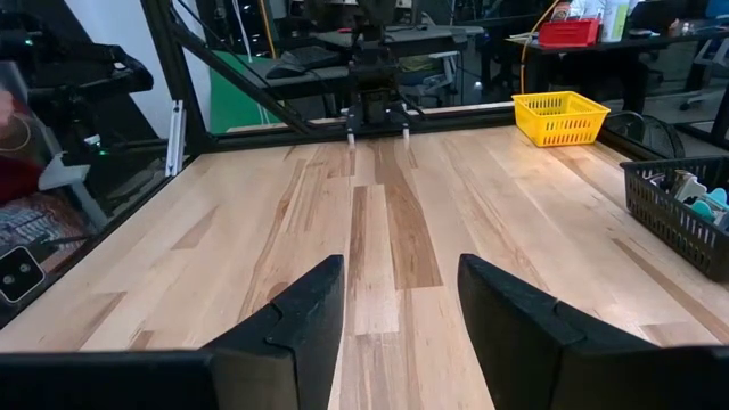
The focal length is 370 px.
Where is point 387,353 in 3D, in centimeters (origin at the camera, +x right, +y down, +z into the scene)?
(1.2, 10.9, 27.4)

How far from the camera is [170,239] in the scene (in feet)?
1.467

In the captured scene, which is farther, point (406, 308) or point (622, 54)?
point (622, 54)

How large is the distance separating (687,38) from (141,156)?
2.813 meters

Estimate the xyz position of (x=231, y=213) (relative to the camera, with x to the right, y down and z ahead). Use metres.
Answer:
(-0.187, 0.010, 0.495)

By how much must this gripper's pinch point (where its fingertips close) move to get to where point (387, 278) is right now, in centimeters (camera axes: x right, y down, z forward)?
(0.5, 5.0, 24.1)

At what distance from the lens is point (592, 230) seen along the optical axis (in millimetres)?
389

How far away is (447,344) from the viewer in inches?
10.86

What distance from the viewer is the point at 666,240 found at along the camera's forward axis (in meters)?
0.354

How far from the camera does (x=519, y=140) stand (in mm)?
643

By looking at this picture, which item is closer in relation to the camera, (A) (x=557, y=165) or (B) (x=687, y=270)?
(B) (x=687, y=270)

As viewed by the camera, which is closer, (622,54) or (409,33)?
(409,33)

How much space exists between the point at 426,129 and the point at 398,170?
0.194 m

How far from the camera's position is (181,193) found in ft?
1.876

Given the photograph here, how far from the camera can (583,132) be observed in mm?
590

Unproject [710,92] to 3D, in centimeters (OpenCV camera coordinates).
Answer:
(308.5, -103.5, 335.5)

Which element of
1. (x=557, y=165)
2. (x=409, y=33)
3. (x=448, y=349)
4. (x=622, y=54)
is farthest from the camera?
(x=622, y=54)

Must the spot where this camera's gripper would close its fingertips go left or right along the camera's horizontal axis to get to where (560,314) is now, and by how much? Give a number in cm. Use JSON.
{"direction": "right", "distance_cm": 2.5}

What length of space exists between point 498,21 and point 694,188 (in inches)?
130.58

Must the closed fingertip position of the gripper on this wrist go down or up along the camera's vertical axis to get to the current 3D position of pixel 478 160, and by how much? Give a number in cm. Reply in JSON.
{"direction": "up", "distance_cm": 9.2}

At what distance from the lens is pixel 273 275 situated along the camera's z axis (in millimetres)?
368

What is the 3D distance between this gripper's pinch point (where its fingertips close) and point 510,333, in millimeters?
39

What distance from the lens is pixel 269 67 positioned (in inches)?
48.02

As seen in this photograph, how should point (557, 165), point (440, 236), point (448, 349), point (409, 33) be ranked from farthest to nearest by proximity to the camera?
point (409, 33), point (557, 165), point (440, 236), point (448, 349)

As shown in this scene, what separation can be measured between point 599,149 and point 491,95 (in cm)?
286.7

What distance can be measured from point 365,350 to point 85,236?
1.319 ft

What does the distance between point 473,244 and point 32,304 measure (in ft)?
1.448
